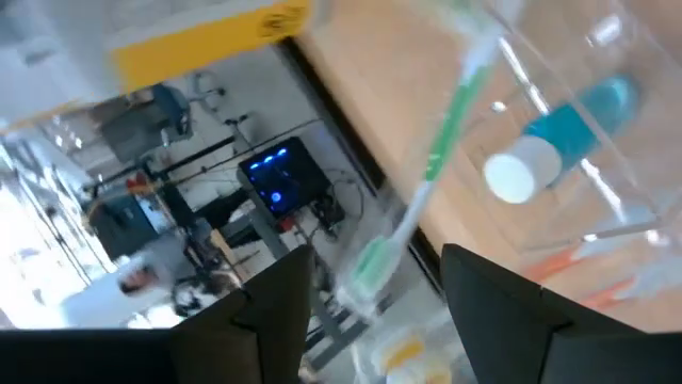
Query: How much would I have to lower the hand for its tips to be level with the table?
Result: 0.160 m
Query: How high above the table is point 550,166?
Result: 0.086 m
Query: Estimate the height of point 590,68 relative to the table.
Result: 0.000 m
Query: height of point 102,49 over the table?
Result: 0.183 m
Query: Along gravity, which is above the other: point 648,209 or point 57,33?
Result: Point 57,33
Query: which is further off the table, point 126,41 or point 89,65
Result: Point 89,65
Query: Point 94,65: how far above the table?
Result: 0.191 m
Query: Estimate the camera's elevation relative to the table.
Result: 0.207 m
